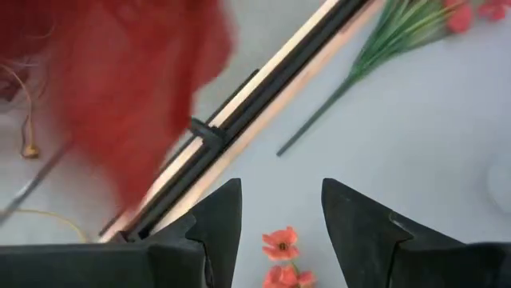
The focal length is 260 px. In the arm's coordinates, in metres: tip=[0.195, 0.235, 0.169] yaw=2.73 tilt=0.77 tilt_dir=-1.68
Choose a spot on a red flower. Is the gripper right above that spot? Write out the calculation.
Red flower: at (492, 14)
Where the gripper would land: (317, 225)
Gap right in the image ~ 0.201 m
Gap up in the image ~ 0.206 m
Image right, in the arm's axes = (cos(yaw), sin(yaw)) = (cos(2.73), sin(2.73)) = (-0.916, 0.400)
Image up, in the arm's axes = (-sin(yaw), cos(yaw)) = (-0.400, -0.916)
Move = gap right * image right + gap up * image up = 0.201 * (-0.916, 0.400) + 0.206 * (-0.400, -0.916) = (-0.267, -0.108) m
Target = tip + move = (0.195, 0.235) + (-0.267, -0.108) = (-0.072, 0.127) m
Length of the move = sqrt((-0.267)**2 + (-0.108)**2) = 0.288 m
Lined up (within 0.02 m)? 0.288 >= 0.02, so no
